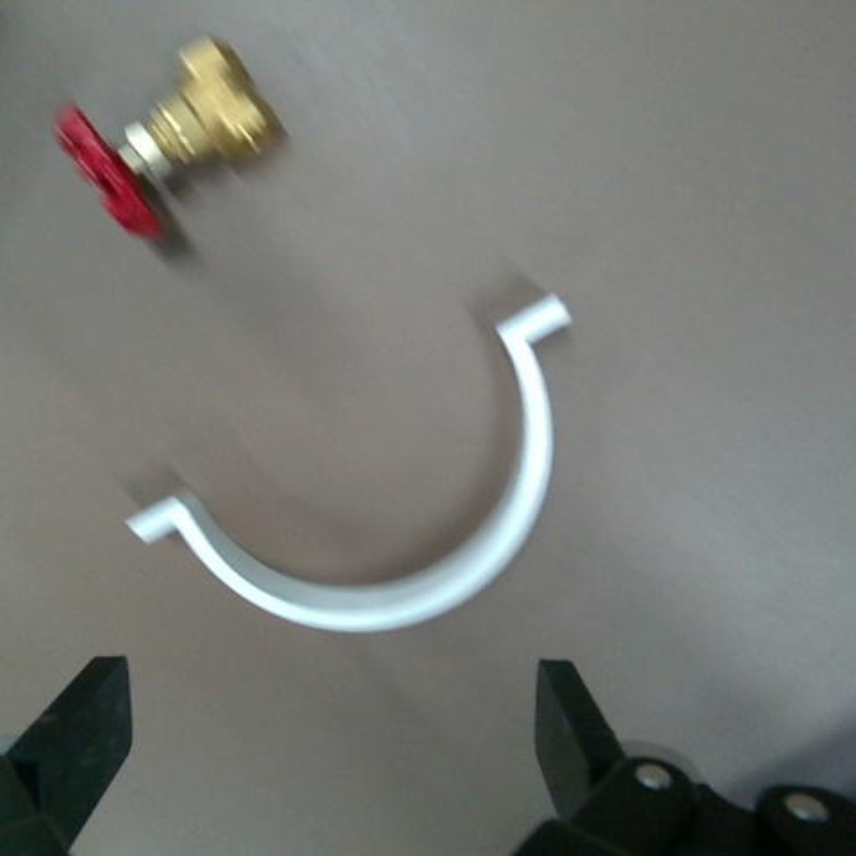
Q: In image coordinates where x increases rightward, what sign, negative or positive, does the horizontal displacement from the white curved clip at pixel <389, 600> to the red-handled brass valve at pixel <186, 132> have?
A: negative
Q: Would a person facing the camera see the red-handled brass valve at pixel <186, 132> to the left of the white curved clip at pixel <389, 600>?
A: no
